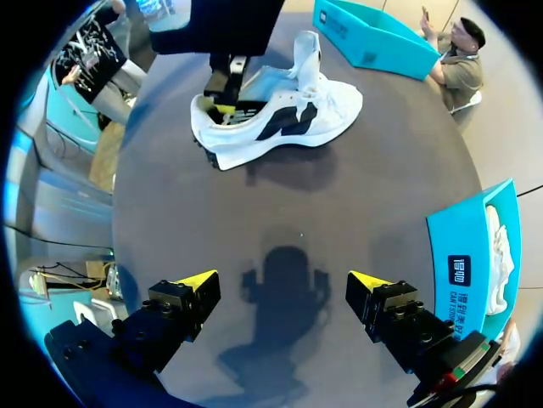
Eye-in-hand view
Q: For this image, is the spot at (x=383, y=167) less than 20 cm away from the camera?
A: no
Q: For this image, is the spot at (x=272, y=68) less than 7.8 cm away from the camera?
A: no
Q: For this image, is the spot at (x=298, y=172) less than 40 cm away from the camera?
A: yes
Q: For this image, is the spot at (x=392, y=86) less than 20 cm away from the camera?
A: no
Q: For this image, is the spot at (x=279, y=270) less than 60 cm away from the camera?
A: yes
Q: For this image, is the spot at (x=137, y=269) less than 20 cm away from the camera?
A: no
